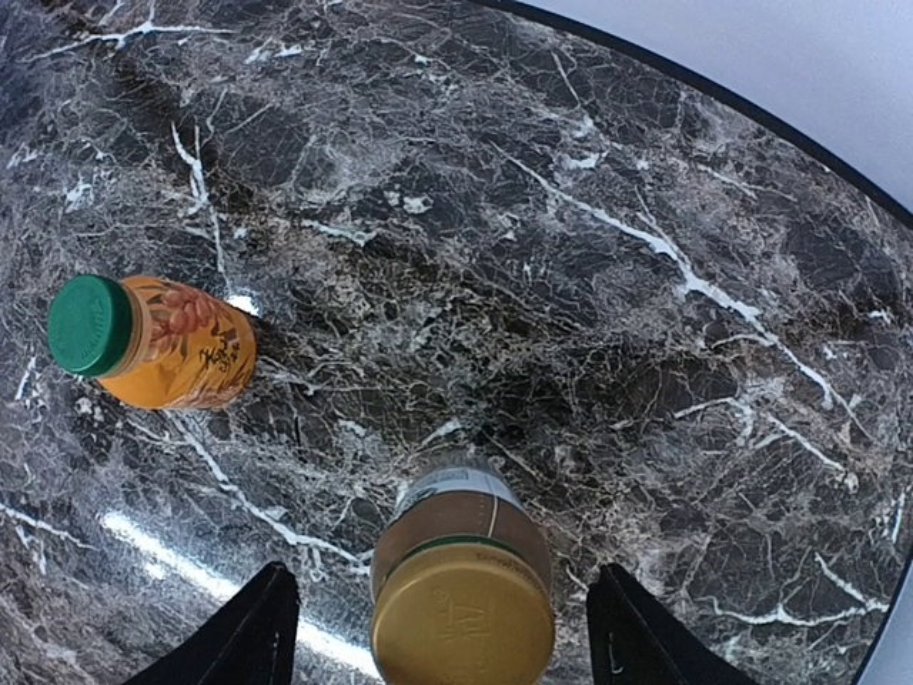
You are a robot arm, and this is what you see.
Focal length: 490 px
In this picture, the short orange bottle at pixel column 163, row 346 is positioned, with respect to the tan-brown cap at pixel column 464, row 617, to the left.
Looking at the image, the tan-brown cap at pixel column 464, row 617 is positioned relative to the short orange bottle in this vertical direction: down.
